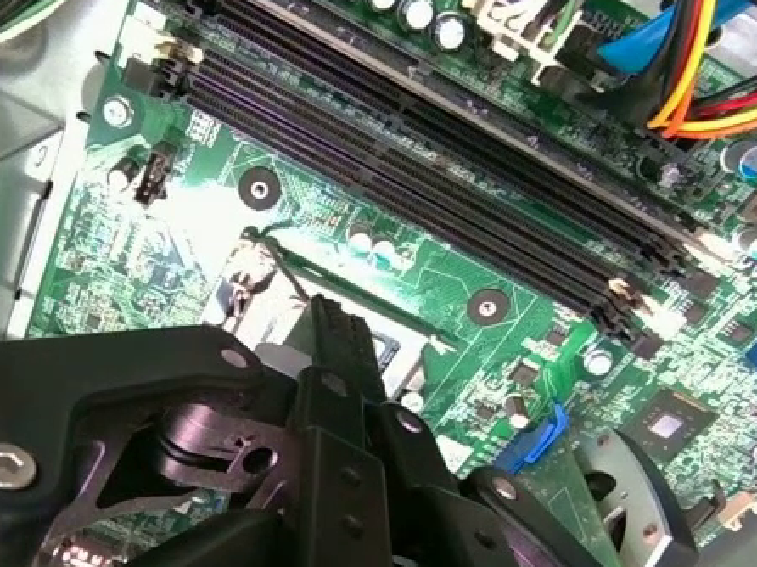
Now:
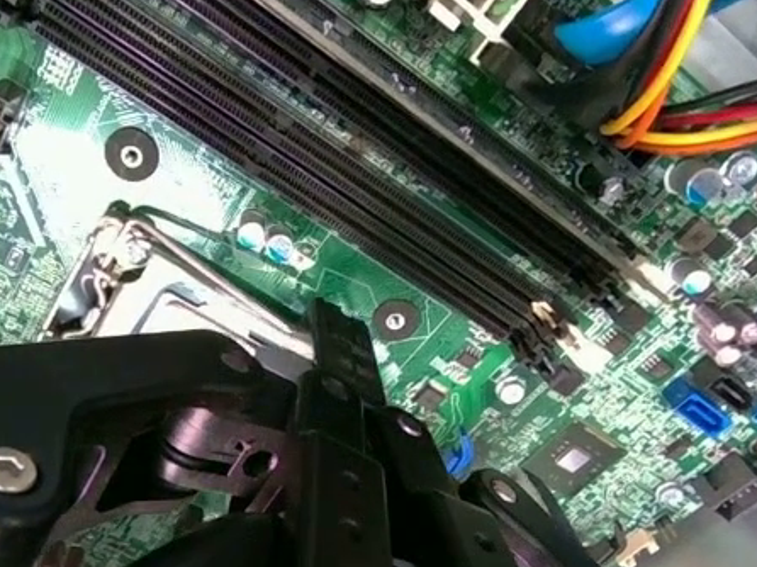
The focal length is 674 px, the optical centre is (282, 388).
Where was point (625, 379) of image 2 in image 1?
[707, 345]
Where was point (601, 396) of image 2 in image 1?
[686, 363]
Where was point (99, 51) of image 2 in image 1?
[233, 111]
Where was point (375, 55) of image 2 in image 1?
[452, 87]
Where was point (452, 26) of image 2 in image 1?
[511, 58]
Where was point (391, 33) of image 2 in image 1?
[464, 68]
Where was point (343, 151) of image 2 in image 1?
[431, 168]
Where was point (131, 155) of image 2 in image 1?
[259, 188]
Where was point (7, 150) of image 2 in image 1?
[164, 195]
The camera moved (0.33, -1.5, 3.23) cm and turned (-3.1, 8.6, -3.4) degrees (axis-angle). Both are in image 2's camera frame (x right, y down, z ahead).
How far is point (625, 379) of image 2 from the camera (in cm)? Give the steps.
Match in image 1: (707, 345)
Lens distortion: small
With the camera's turn undone = (707, 345) rotated by (3.1, -8.6, 3.4) degrees = (581, 334)
Shift in y = 334 - 379 = -45 px
Pixels from centre = 334 - 388 = -54 px
Depth = (focal length × move down - pixels from centre × move ahead) / shift = (674 × (-1.5) - (-54) × 3.23) / (-45) = (-1011 - (-174.42)) / (-45) = -836.58 / (-45) = 18.6 cm
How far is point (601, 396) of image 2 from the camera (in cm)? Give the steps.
Match in image 1: (686, 363)
Lens distortion: small
With the camera's turn undone = (686, 363) rotated by (3.1, -8.6, 3.4) degrees = (561, 349)
Shift in y = 349 - 396 = -47 px
Pixels from centre = 349 - 388 = -39 px
Depth = (focal length × move down - pixels from centre × move ahead) / shift = (674 × (-1.5) - (-39) × 3.23) / (-47) = (-1011 - (-125.97)) / (-47) = -885.03 / (-47) = 18.8 cm
